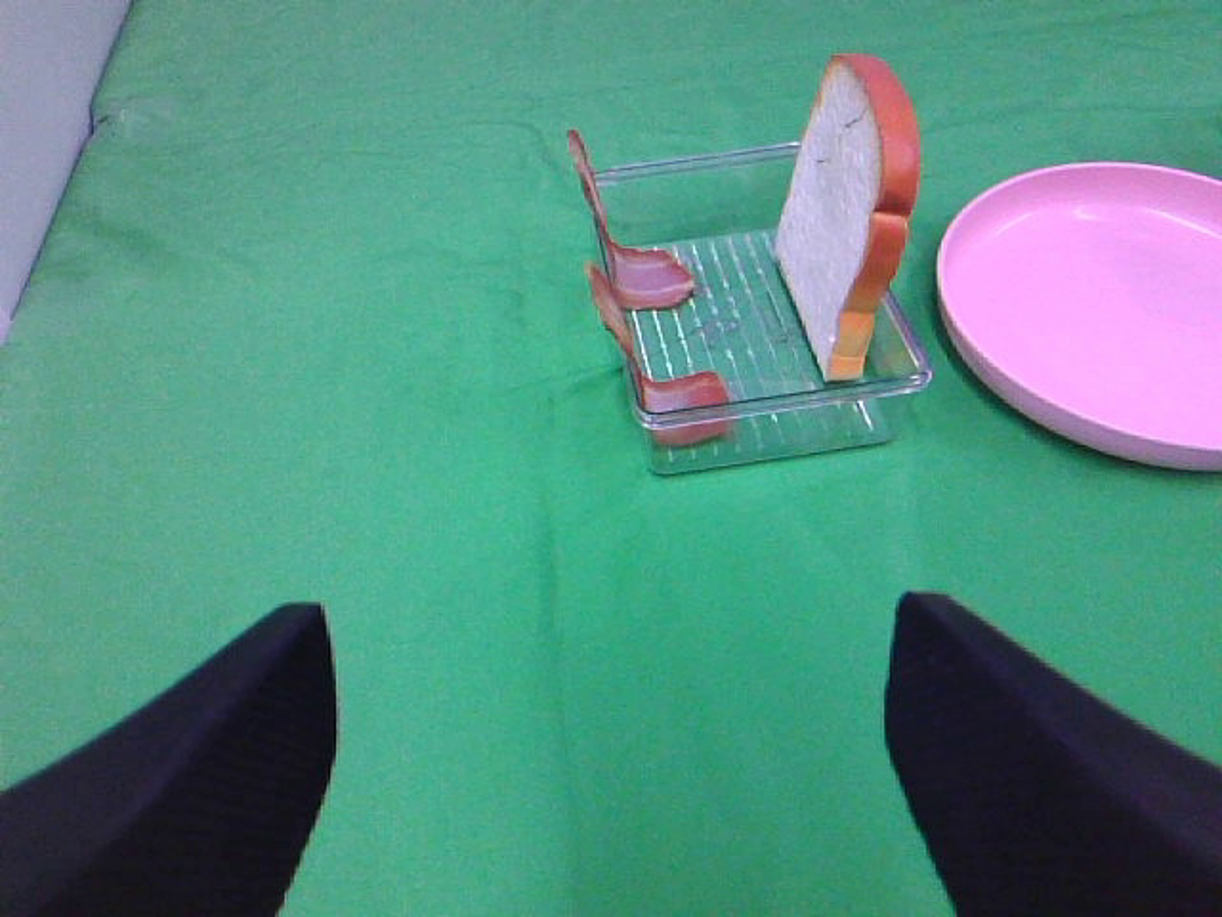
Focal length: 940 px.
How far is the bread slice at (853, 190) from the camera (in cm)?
42.8
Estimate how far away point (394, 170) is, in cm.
62.0
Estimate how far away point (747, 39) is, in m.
0.714
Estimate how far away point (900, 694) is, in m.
0.116
